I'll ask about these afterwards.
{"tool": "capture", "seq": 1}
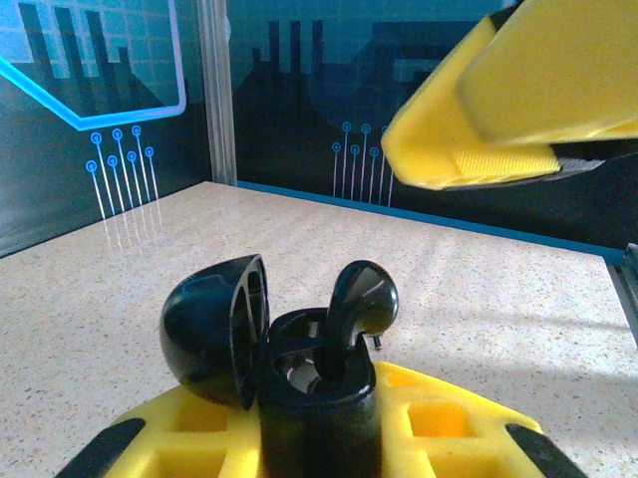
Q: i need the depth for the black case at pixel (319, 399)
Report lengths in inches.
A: Around 2.3 inches.
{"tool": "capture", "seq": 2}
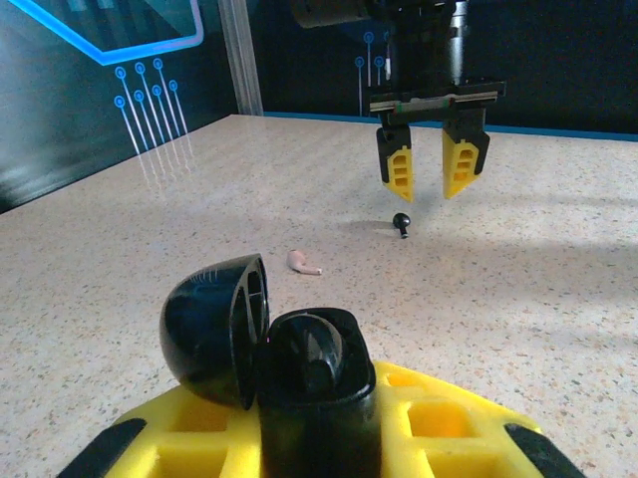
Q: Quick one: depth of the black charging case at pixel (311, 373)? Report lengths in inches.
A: Around 2.3 inches.
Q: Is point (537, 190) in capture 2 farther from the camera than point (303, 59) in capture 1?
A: Nope.
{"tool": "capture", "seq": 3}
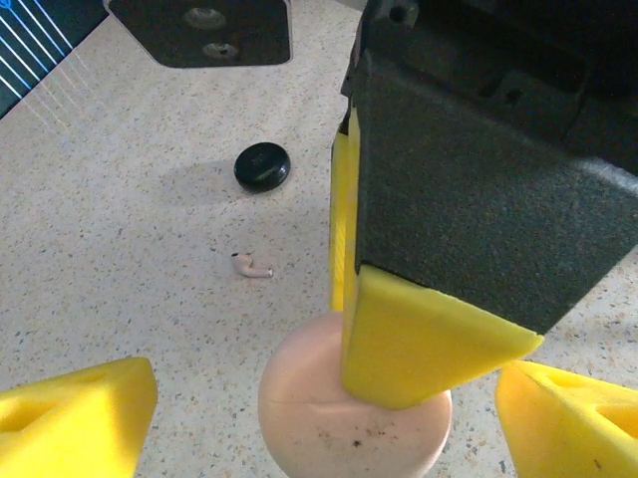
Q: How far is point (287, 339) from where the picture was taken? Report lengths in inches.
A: Around 3.9 inches.
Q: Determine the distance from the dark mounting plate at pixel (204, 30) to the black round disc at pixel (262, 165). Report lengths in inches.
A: Around 8.7 inches.
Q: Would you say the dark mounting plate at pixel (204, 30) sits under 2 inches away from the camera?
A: Nope.
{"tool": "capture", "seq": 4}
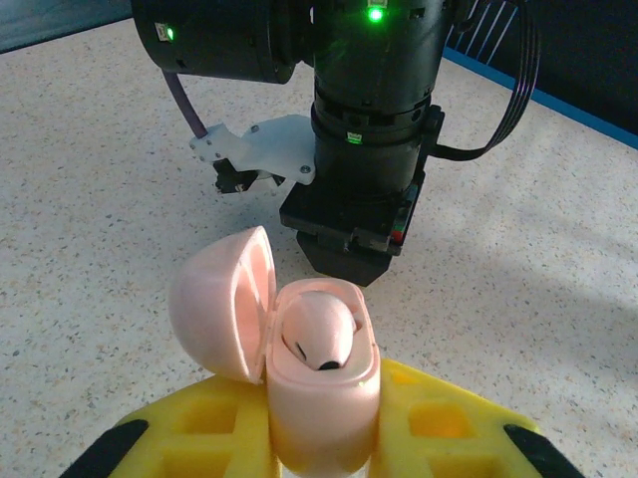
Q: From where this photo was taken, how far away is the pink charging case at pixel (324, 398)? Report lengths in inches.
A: Around 2.3 inches.
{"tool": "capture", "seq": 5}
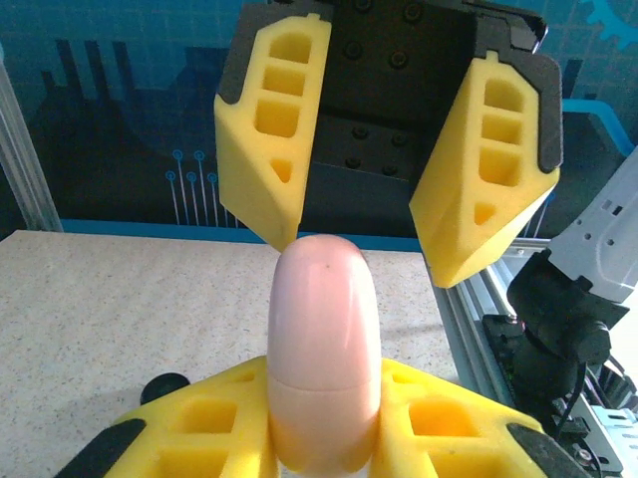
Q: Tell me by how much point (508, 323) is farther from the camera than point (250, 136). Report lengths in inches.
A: Around 15.9 inches.
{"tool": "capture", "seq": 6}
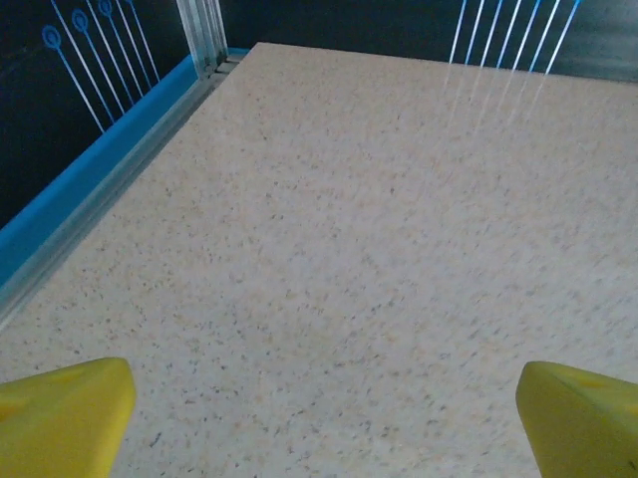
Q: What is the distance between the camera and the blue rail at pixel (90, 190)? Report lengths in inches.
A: Around 15.1 inches.
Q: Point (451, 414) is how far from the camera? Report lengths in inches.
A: Around 8.3 inches.
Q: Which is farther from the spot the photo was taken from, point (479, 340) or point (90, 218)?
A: Point (90, 218).
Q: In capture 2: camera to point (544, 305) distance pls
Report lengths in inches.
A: Around 10.6 inches.
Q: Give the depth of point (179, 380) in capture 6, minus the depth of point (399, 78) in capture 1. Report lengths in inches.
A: -15.7 inches.
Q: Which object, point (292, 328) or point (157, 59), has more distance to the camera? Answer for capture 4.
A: Point (157, 59).
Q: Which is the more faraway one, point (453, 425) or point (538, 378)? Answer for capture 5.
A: Point (538, 378).
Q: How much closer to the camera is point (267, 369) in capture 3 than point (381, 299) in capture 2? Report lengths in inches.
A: 7.7 inches.
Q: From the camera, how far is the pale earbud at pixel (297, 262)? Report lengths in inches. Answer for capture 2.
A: Around 12.9 inches.
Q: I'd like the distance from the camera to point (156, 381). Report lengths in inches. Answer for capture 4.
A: Around 8.9 inches.
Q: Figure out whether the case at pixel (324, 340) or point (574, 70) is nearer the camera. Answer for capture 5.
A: The case at pixel (324, 340).
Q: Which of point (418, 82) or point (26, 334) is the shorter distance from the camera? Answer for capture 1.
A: Point (26, 334).
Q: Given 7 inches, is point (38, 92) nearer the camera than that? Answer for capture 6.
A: Nope.
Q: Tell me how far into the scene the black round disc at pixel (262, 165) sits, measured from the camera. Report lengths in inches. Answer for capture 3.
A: Around 12.8 inches.
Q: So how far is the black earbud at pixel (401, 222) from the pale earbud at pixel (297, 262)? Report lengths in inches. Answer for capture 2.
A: Around 4.2 inches.
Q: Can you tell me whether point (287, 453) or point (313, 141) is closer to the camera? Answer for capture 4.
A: Point (287, 453).
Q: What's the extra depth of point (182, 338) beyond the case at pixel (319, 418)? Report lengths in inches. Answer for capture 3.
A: Around 7.2 inches.
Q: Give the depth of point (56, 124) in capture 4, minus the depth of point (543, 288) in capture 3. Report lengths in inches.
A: 11.0 inches.
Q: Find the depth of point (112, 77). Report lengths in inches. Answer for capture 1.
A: Around 23.0 inches.
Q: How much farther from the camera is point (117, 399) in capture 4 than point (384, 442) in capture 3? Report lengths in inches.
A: 5.0 inches.
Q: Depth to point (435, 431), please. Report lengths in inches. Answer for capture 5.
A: Around 2.7 inches.
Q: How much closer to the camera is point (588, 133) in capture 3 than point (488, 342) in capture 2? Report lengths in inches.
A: 7.0 inches.
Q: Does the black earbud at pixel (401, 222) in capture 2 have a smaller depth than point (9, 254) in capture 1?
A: Yep.
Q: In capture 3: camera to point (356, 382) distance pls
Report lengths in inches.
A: Around 3.4 inches.
